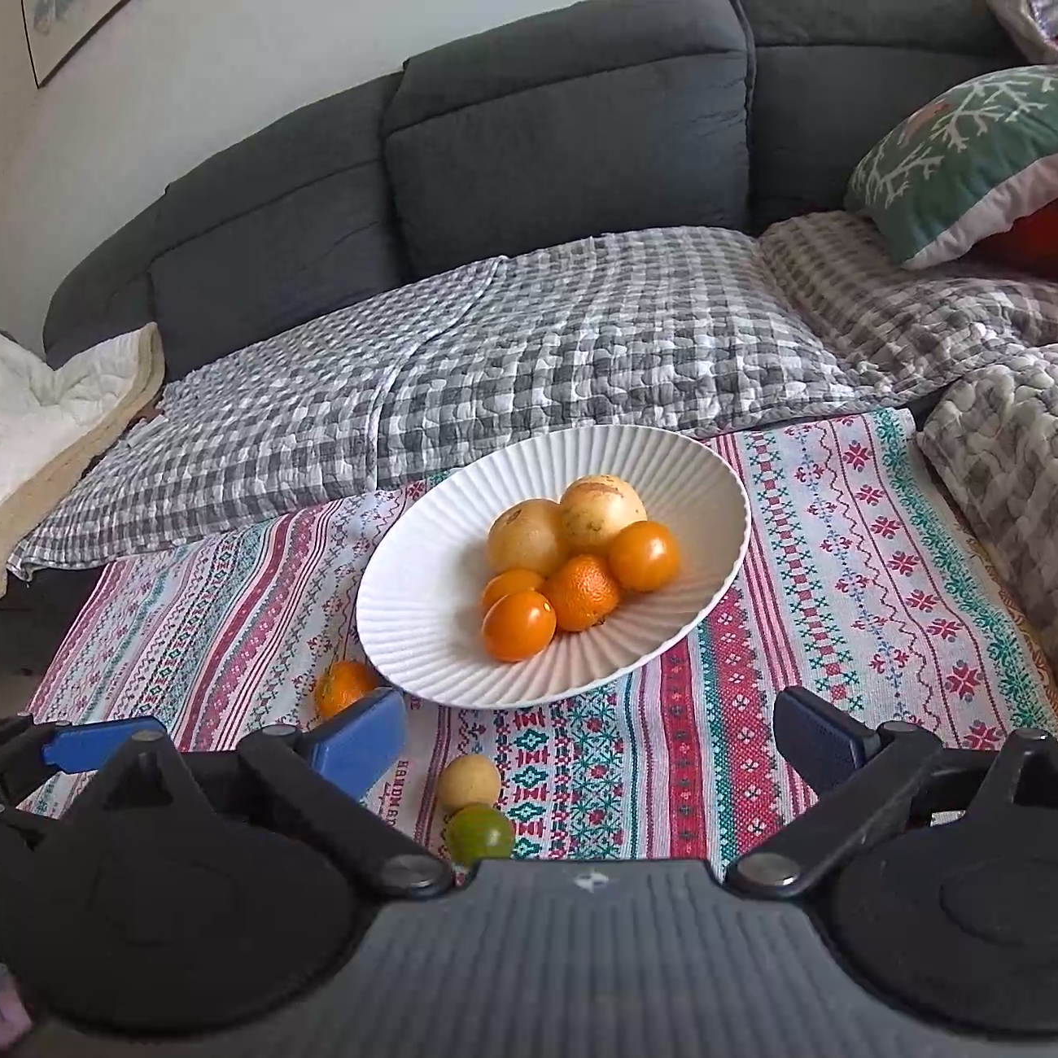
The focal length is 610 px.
1. 2.5 inches of clearance, enough for the small orange fruit at pixel column 583, row 592? (yes/no)
Yes
2. Depth reading at the small orange fruit at pixel column 583, row 592?
About 10.9 inches
3. Does the brownish-yellow fruit at pixel column 523, row 538 measure less than 1.1 inches from side to side? (yes/no)
No
4. Depth reading at the white ribbed plate at pixel column 420, row 611?
About 12.6 inches
5. From the camera, how far is the brownish-yellow fruit at pixel column 523, row 538?
About 12.3 inches
